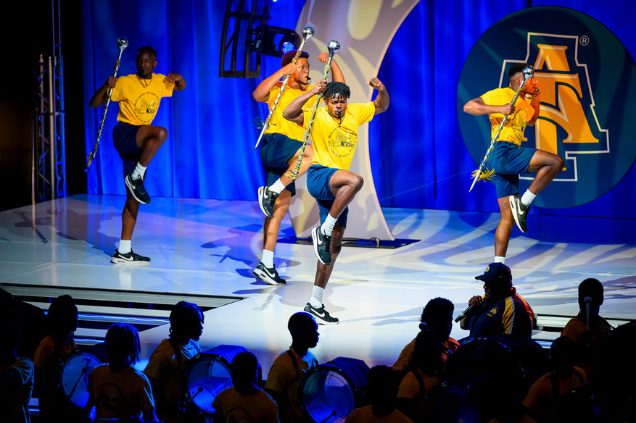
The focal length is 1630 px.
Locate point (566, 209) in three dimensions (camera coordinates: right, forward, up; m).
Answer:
(3.08, 20.23, 0.02)

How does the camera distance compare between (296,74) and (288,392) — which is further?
(296,74)

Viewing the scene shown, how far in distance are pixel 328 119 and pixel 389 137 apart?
35.1 feet

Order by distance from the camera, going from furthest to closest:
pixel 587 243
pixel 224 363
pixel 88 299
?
pixel 587 243
pixel 88 299
pixel 224 363

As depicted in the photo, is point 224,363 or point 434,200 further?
point 434,200

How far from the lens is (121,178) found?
24141mm

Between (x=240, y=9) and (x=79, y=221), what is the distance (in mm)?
4509

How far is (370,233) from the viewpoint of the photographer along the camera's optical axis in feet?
53.2

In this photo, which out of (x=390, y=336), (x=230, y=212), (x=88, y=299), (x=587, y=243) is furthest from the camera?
(x=230, y=212)

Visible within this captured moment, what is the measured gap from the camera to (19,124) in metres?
21.2

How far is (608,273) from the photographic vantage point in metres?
13.5

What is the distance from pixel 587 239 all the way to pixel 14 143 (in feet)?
26.4

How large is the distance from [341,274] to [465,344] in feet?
21.7

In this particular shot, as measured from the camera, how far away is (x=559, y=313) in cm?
1109

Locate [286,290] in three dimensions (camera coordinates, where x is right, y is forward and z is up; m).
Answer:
(-0.25, 12.55, -0.61)

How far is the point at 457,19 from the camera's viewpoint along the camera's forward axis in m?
20.3

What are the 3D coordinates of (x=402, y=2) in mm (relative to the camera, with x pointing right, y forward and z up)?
(785, 15203, 1952)

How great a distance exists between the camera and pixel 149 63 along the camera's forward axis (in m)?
14.2

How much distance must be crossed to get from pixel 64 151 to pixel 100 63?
1893mm

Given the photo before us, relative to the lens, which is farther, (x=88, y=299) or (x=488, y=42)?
(x=488, y=42)

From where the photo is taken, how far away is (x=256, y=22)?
16.1 metres

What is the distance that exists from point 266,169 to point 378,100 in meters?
2.59

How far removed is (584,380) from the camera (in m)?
6.49
